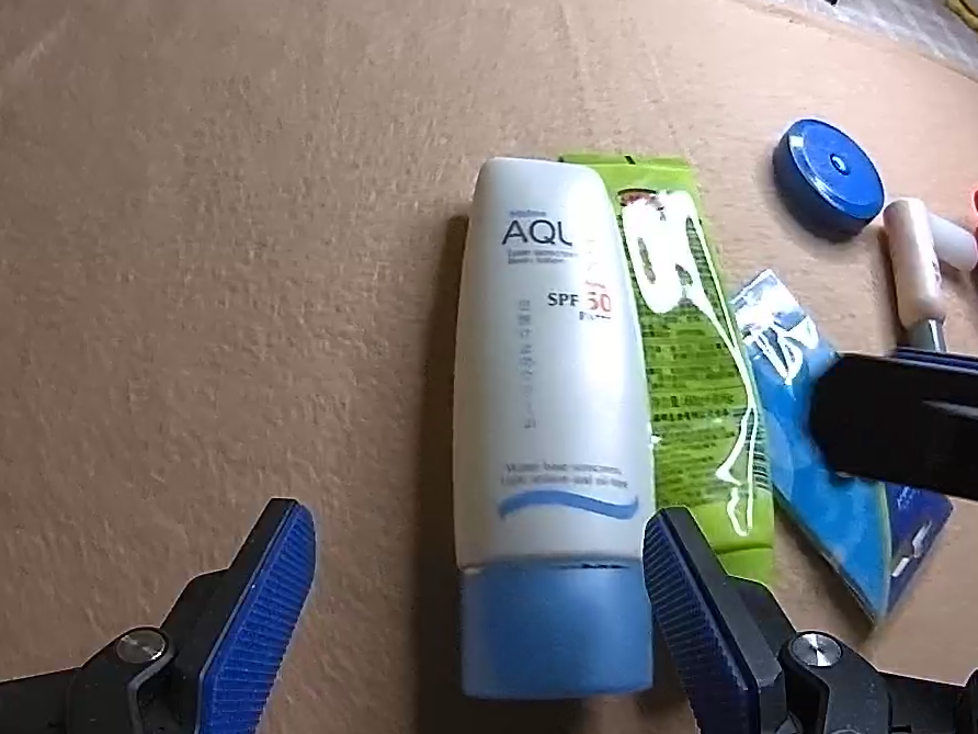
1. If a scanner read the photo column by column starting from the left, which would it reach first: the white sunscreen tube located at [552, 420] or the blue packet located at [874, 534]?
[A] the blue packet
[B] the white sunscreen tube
[B] the white sunscreen tube
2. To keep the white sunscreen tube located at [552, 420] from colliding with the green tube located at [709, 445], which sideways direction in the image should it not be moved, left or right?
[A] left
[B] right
[B] right
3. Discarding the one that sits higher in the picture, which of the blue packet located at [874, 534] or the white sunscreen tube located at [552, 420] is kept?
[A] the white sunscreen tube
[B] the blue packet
[B] the blue packet
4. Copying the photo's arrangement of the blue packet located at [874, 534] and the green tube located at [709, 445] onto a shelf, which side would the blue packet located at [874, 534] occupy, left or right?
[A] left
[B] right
[B] right
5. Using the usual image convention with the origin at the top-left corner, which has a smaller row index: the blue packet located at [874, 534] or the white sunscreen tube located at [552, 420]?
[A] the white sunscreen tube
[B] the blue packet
[A] the white sunscreen tube
